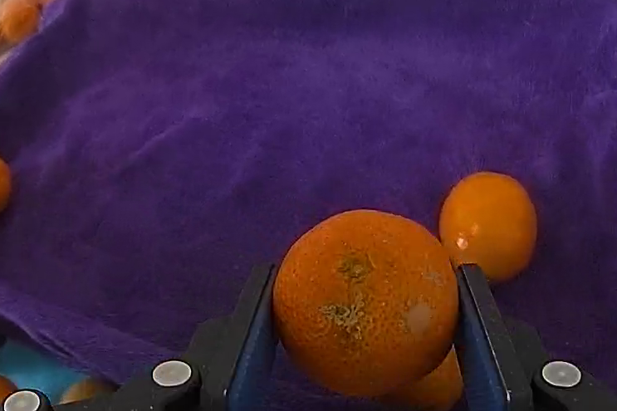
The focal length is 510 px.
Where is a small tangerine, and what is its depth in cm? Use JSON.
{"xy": [487, 226], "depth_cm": 14.8}
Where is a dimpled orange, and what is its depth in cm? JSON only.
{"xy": [365, 302], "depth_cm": 9.3}
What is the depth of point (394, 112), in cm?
22.2
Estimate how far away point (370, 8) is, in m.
0.253
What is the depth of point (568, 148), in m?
0.195
